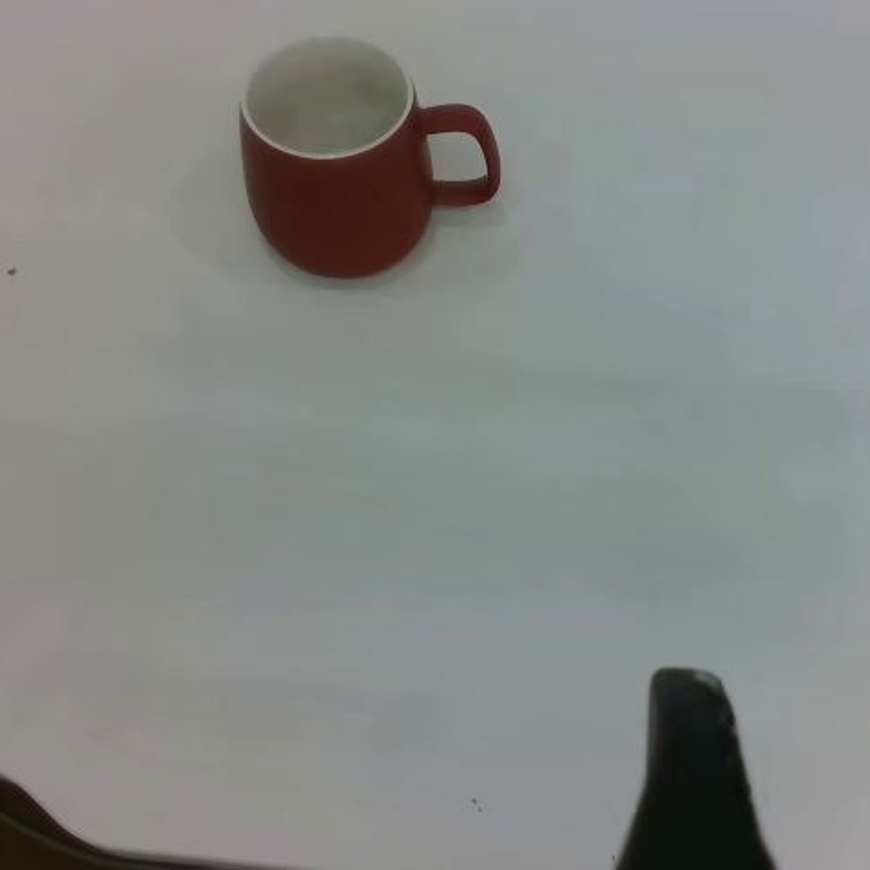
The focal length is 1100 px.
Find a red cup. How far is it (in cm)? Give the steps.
Position in the image: (339, 164)
Edges: (285, 47), (418, 240)
Size in pixels = √((418 - 285)² + (240 - 47)²) = 234 px
Physical size ≈ 11.1 cm
Distance from the camera = focal length · physical size / size in pixels = 1100 · 11.1 / 234 = 52.2 cm
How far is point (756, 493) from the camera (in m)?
0.53
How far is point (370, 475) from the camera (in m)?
0.52
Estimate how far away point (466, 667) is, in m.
0.48
